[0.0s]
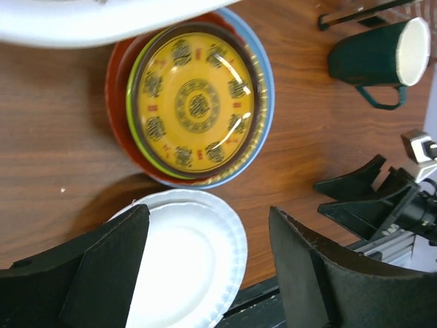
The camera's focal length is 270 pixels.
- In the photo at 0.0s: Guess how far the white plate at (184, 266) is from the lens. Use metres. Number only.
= 0.310
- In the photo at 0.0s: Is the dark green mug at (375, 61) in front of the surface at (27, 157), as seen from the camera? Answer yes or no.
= No.
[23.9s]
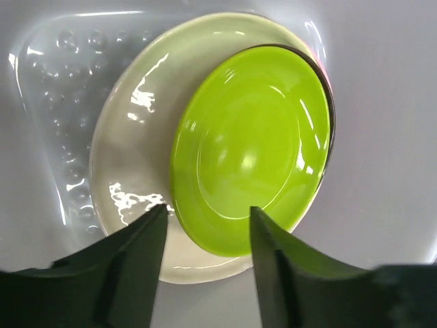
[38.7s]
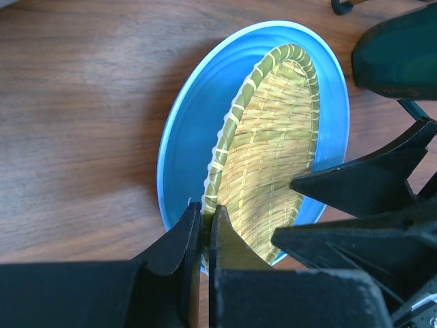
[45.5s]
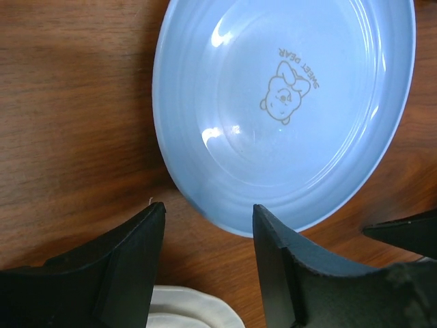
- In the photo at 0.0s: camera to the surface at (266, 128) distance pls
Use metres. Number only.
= 0.342
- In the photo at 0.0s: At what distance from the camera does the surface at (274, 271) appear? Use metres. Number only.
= 0.455
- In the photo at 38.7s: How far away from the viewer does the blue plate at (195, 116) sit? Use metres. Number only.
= 0.204
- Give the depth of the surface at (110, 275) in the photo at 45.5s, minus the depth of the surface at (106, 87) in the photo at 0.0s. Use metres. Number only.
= -0.132
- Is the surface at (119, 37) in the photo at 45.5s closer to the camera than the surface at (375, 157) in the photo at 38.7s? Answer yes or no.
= Yes.
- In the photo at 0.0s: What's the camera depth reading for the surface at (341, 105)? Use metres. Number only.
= 0.464
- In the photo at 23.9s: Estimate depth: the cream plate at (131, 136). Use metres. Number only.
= 0.160
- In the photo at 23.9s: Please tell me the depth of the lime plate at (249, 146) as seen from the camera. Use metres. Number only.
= 0.189
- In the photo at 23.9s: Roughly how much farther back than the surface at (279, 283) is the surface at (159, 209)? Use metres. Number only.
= 0.060
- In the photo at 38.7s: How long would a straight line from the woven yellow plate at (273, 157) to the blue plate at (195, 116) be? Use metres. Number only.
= 0.077
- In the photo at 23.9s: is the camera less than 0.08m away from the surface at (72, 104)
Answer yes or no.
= No.
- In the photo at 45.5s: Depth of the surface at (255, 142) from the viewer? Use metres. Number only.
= 0.185
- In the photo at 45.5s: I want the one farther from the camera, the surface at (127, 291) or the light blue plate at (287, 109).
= light blue plate at (287, 109)
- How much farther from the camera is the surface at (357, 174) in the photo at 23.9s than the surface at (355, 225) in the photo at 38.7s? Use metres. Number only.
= 0.122
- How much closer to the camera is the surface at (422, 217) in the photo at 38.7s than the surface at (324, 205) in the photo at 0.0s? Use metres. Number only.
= 0.254
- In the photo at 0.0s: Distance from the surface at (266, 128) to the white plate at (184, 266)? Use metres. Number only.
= 0.196
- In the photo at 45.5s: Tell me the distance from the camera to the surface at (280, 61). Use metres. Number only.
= 0.174
